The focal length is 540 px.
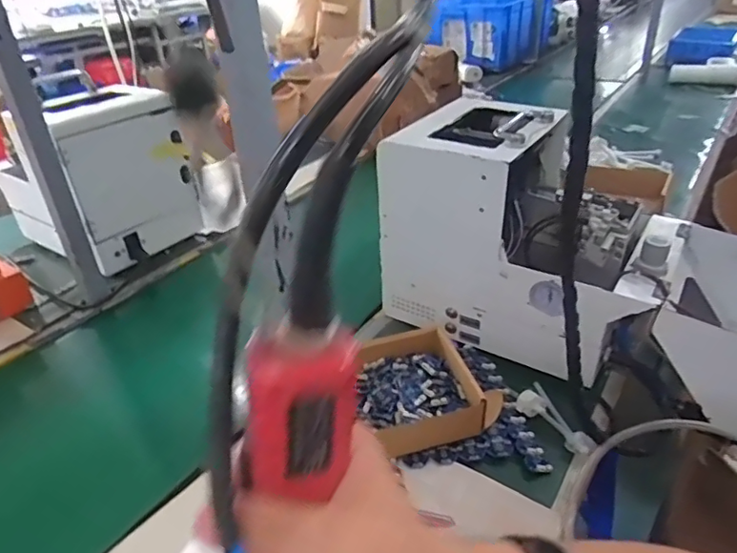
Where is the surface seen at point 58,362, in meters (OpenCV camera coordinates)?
(-0.527, 0.147, 0.923)

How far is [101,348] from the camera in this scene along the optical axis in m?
0.959

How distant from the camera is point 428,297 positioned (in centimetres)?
74.1

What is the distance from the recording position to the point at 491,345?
0.721m

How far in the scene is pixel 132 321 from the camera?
982 millimetres

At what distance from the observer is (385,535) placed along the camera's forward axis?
22.7 cm

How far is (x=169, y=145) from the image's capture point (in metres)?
0.965

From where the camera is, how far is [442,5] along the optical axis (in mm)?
2119

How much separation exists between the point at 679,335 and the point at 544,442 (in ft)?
0.598

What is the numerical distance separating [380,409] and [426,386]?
0.062 metres

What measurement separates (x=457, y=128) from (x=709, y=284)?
0.401m

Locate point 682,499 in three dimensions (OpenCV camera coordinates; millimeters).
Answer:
(430, 305, 745)

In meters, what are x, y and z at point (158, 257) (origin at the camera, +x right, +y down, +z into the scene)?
(-0.388, -0.034, 1.003)

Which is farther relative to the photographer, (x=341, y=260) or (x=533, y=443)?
(x=341, y=260)

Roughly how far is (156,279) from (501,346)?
2.115ft

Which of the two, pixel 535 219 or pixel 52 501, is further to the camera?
pixel 52 501

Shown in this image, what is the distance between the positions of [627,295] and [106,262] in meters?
0.810

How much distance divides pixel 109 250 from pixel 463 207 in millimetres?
631

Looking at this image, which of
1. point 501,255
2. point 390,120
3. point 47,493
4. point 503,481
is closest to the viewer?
point 503,481

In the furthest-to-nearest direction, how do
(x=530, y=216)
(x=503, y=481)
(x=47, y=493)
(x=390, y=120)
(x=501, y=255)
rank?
1. (x=390, y=120)
2. (x=47, y=493)
3. (x=530, y=216)
4. (x=501, y=255)
5. (x=503, y=481)

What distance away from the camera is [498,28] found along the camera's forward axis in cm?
205.0

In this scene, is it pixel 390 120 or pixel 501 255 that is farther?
pixel 390 120

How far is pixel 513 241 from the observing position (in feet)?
2.295
